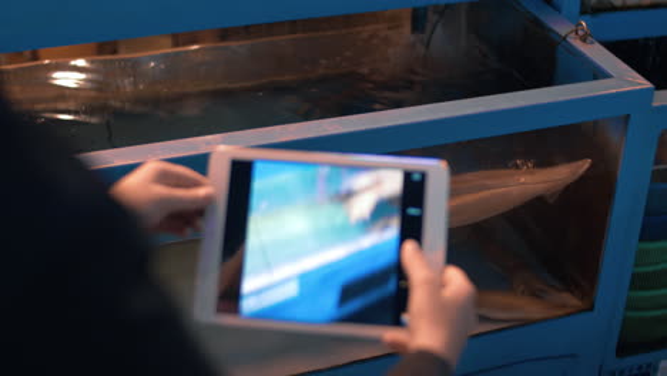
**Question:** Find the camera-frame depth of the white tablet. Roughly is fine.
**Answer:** roughly 1113mm

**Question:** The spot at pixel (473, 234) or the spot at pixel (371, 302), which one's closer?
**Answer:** the spot at pixel (371, 302)

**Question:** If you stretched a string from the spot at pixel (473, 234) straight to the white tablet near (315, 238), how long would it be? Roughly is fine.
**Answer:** roughly 492mm

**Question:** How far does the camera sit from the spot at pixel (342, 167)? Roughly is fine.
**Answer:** roughly 1078mm

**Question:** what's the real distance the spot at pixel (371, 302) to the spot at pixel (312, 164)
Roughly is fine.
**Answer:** roughly 153mm

